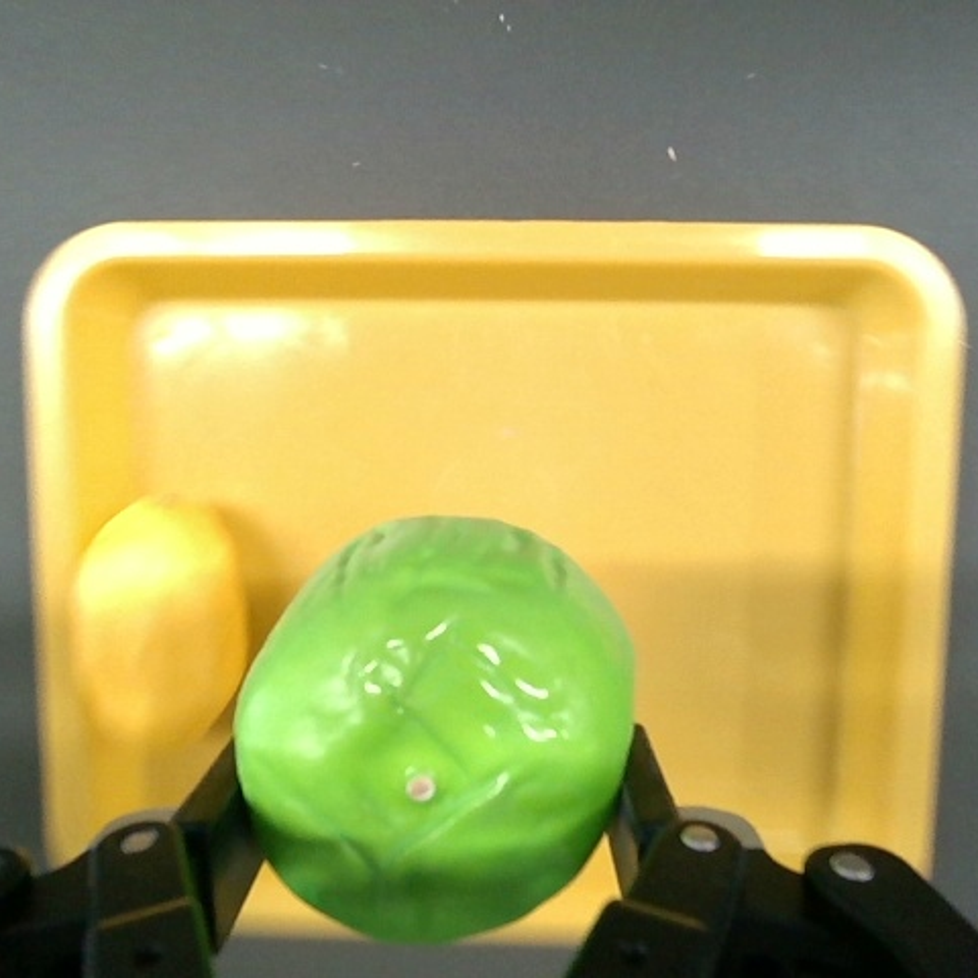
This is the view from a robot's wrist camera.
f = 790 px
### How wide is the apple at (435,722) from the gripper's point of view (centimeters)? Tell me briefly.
The real-world width of the apple at (435,722) is close to 6.7 cm.

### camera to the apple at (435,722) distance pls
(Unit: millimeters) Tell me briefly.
From the lens, the apple at (435,722) is about 126 mm away.

